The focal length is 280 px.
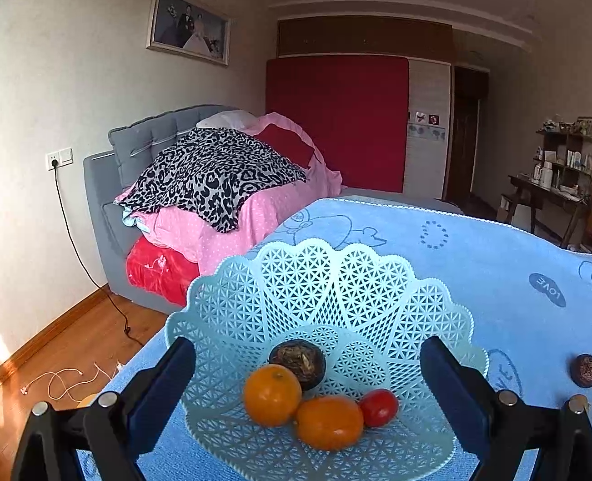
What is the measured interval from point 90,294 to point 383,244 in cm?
174.4

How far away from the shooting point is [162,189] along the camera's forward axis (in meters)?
1.32

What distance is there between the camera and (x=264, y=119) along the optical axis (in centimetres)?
226.3

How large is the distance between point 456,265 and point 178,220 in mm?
1095

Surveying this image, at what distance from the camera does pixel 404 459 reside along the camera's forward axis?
0.11m

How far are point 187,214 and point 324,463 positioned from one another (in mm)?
1127

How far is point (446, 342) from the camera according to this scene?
18.1 centimetres

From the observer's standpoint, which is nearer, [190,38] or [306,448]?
[306,448]

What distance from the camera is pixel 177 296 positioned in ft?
4.14

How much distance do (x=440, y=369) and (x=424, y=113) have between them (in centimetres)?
382.2

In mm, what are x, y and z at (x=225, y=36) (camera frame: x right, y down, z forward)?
(-731, -2090, 2232)

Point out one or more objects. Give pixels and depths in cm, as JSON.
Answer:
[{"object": "basket", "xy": [331, 282], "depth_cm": 25.7}, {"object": "small red tomato", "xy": [379, 407], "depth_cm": 14.6}, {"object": "blue towel", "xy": [490, 255], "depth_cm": 35.5}, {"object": "dark brown fruit", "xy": [298, 364], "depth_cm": 17.3}]

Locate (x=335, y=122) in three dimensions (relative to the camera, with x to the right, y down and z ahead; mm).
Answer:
(480, -1467, 3236)

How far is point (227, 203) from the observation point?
1054 millimetres

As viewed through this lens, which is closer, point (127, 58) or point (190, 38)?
point (127, 58)

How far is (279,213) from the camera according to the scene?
3.677 ft

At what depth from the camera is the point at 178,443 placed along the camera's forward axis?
0.13m

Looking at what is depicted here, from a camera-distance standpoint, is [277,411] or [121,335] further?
[121,335]
